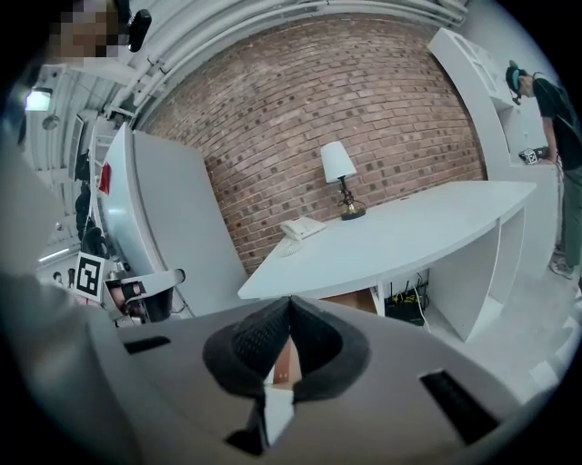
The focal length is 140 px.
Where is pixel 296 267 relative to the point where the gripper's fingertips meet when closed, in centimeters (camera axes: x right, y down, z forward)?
(2.1, 4.8, 26.4)

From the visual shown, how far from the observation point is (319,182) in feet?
2.51

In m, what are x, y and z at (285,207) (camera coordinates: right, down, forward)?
(-0.036, -0.144, 0.837)

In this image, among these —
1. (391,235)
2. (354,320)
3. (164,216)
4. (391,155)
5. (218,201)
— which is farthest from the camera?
(218,201)

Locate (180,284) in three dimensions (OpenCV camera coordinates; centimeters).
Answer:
(-44.3, 21.7, 44.3)

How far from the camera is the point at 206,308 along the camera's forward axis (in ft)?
1.72

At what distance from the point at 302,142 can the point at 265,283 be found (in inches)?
30.46

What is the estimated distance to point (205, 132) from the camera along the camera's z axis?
790 mm

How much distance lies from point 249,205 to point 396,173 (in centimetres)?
93.7

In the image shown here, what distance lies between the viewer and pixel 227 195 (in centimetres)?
88.2

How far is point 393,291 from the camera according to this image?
0.76 m

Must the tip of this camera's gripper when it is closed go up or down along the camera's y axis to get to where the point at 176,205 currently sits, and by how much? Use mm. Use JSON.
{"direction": "up", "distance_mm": 171}

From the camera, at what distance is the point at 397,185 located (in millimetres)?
679

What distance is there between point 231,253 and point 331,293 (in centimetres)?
71.6

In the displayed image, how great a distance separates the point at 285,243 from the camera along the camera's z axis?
64.9cm

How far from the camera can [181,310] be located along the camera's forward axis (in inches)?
15.93

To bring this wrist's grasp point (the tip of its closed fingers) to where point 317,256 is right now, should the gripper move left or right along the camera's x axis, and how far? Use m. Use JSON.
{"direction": "right", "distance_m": 0.085}

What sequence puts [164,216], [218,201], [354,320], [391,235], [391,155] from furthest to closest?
[218,201]
[391,155]
[164,216]
[391,235]
[354,320]

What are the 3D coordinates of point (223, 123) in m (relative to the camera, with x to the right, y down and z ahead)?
(-0.473, -0.748, 0.759)

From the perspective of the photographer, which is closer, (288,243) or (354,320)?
(354,320)

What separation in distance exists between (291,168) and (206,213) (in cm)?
56.2

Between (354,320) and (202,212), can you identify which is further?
(202,212)

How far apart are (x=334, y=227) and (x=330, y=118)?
2.125ft

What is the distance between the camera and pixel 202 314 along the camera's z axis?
0.49 metres

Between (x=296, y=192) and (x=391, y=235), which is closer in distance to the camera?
(x=391, y=235)

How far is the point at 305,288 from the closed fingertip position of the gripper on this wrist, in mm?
174

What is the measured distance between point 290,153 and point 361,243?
2.178ft
